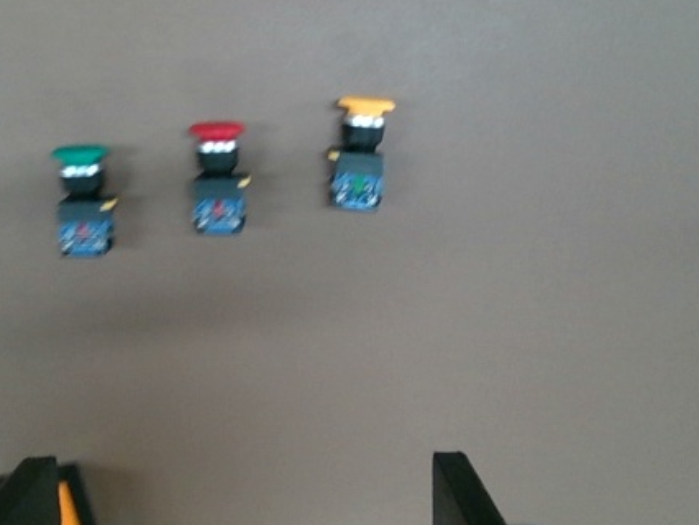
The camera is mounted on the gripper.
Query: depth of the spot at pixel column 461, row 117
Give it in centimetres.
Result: I'd estimate 47 centimetres.
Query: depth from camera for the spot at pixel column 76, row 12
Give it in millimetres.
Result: Roughly 425 millimetres.
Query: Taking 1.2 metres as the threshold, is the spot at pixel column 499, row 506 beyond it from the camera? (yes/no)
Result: No
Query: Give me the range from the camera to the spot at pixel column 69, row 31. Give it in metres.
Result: 0.43 metres from the camera.
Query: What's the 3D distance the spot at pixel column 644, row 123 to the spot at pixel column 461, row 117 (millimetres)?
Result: ~134 millimetres
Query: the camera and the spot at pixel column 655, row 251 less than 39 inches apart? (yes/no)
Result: Yes
